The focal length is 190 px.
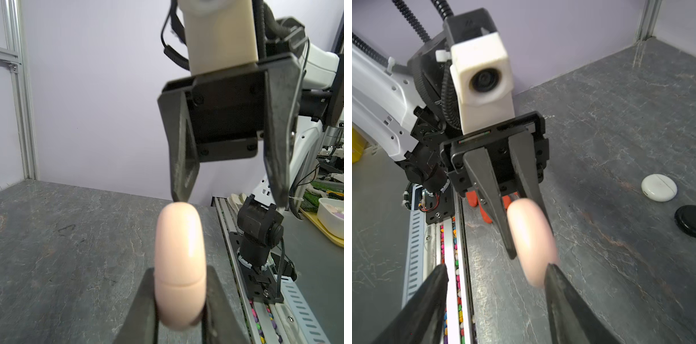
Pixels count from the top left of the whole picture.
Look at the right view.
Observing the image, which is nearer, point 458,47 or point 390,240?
point 458,47

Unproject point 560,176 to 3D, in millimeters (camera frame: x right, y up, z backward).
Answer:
(77, -8, -451)

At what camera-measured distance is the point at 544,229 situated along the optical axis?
115 millimetres

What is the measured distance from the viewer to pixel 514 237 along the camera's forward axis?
120 millimetres

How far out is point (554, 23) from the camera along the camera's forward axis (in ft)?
1.948

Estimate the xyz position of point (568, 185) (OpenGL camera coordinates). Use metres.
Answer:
(0.093, -0.026, -0.436)

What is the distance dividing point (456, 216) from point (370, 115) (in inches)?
10.22

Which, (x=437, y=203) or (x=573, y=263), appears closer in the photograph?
(x=573, y=263)

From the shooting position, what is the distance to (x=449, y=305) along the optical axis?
34.1 centimetres

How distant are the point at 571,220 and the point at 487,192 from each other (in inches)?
11.23

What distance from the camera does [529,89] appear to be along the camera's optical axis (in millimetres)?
658

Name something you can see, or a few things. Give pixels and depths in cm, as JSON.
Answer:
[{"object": "pink case", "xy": [532, 241], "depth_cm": 11.1}]

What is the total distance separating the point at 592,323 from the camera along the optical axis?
0.216ft

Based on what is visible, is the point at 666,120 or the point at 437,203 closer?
the point at 437,203

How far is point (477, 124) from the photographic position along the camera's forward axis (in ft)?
0.546

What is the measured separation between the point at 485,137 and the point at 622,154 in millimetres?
379

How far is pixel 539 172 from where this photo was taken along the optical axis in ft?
0.669

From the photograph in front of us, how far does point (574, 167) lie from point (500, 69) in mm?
372
